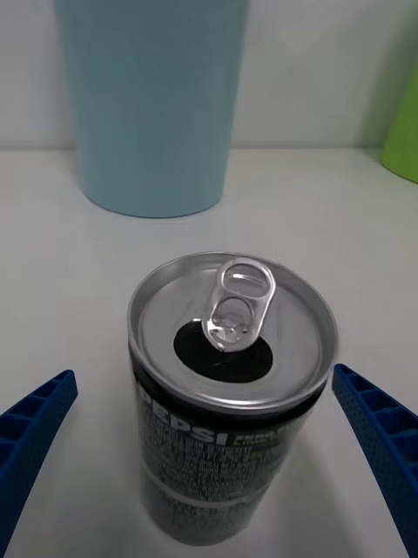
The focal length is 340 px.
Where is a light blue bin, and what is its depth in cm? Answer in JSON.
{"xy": [147, 96], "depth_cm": 24.8}
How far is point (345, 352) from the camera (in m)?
0.197
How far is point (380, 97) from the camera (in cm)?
48.5
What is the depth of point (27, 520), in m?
0.122
